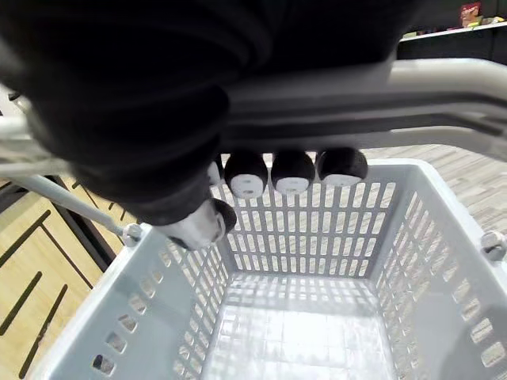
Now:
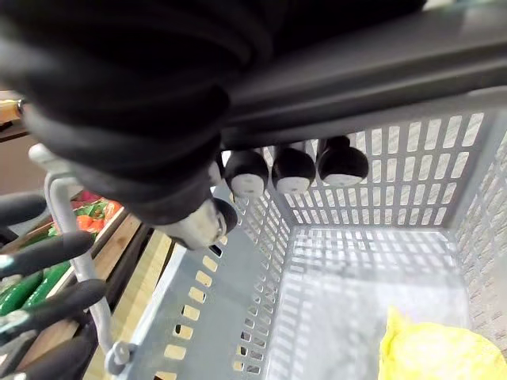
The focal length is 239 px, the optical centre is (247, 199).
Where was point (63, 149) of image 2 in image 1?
on the gripper
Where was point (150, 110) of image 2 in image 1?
on the gripper
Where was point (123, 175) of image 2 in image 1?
on the gripper
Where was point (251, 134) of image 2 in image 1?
on the gripper
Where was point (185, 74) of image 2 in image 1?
on the gripper
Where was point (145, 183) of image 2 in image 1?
on the gripper
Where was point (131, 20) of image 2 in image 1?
on the gripper
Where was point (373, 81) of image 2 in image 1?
on the gripper
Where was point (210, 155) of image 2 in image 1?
on the gripper
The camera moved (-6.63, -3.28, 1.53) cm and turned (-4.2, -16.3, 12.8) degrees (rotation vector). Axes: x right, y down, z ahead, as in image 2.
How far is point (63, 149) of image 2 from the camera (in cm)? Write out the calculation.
In image 1: it moves with the camera, so can't triangulate
Depth ≈ 4.9 cm
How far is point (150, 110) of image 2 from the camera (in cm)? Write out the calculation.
In image 1: it moves with the camera, so can't triangulate
Depth ≈ 4.8 cm
